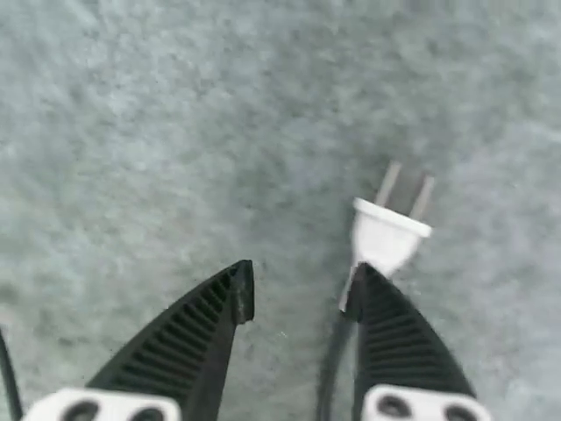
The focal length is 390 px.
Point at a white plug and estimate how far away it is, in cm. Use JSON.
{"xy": [387, 236], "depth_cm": 13.3}
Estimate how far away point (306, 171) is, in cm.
14.1
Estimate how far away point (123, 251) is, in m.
0.144
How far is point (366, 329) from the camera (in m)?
0.098
